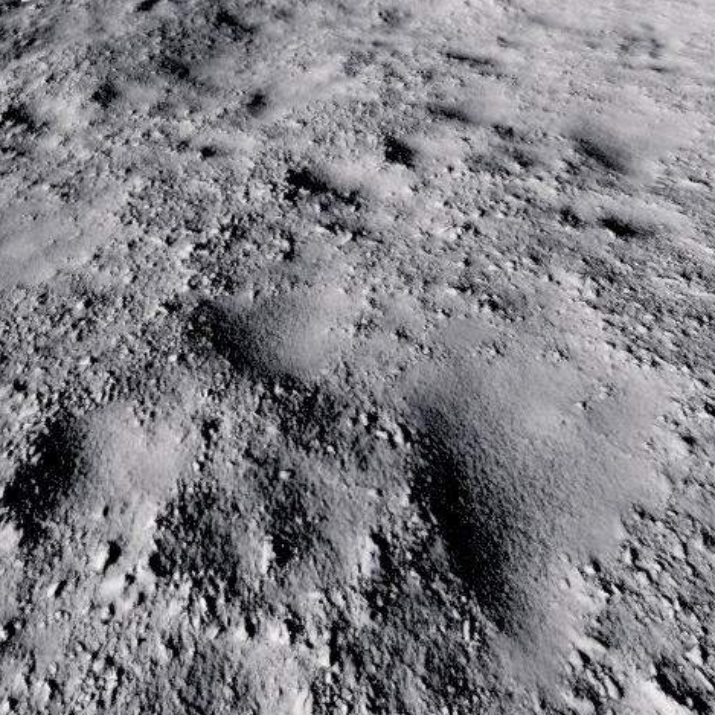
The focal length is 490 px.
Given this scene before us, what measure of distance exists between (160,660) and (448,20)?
9.83 meters

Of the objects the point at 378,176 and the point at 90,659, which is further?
the point at 378,176

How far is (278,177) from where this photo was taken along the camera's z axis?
4774mm

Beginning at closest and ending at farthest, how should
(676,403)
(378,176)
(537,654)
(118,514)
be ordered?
(537,654) < (118,514) < (676,403) < (378,176)

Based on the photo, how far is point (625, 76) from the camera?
608cm

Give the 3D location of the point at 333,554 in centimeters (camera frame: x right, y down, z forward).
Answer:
(-9, 81, 203)

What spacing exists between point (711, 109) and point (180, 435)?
20.8 feet

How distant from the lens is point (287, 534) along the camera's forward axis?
6.91ft

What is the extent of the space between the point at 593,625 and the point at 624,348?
64.7 inches

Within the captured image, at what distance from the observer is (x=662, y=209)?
12.6ft

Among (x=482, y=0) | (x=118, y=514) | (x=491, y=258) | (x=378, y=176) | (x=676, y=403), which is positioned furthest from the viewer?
(x=482, y=0)

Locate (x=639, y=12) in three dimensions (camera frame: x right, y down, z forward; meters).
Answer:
(4.76, -5.80, 7.91)

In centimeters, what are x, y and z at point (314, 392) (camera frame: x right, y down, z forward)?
(-23, 19, 270)

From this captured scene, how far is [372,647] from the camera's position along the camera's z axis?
69.6 inches

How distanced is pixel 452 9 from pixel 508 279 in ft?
25.7

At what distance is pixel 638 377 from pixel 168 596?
2538mm

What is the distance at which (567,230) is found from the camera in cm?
376

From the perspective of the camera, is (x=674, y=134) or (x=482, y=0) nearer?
(x=674, y=134)

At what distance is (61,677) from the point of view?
1778mm

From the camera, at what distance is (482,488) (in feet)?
7.22

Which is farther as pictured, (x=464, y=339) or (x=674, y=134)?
(x=674, y=134)

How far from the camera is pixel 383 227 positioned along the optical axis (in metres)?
4.01

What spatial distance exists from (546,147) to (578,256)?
1.94m
